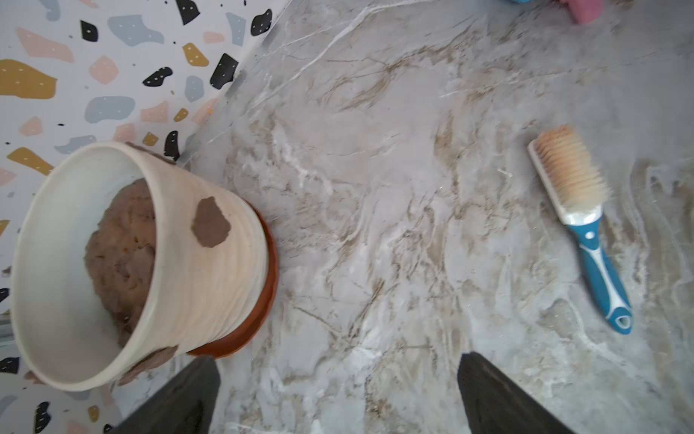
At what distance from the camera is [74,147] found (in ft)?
1.136

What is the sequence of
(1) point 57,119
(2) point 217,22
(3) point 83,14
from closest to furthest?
(3) point 83,14, (1) point 57,119, (2) point 217,22

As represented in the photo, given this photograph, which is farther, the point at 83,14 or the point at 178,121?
the point at 178,121

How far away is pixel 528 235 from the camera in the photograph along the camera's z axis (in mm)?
278

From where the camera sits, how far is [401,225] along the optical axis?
12.40 inches

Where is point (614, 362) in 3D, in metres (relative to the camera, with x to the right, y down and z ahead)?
(0.251, 0.128, 0.243)

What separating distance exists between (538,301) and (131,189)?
45.9 cm

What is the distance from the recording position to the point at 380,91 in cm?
35.1

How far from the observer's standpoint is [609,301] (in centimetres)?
24.3

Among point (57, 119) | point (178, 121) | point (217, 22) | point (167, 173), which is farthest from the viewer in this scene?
point (178, 121)

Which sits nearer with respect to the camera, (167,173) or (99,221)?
(167,173)

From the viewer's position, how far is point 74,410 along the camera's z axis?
1.279ft

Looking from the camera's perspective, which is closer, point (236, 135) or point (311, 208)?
point (311, 208)

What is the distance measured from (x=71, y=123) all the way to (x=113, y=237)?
179mm

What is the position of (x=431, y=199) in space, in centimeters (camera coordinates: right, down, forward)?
(10.1, -1.9, 31.0)

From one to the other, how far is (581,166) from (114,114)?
575mm

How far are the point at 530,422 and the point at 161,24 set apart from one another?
49.8cm

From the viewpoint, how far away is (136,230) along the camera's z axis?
273 millimetres

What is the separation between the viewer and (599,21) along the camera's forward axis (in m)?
0.293

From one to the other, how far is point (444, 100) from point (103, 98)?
0.456 m

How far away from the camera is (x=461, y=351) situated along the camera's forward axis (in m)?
0.277

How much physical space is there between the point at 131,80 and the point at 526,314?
1.858ft

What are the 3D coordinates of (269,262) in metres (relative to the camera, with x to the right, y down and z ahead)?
(-0.103, 0.057, 0.330)
